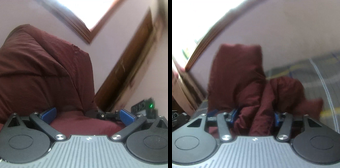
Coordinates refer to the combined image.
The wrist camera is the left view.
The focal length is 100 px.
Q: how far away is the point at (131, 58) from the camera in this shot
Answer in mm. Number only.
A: 1137
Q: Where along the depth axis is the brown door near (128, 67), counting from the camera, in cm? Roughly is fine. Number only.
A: 121
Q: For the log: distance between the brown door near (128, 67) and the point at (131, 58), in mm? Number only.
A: 135
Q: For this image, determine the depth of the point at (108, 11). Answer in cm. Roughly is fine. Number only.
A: 53
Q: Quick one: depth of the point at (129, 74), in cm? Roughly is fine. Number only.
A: 131
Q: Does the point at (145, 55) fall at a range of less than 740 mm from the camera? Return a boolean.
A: false
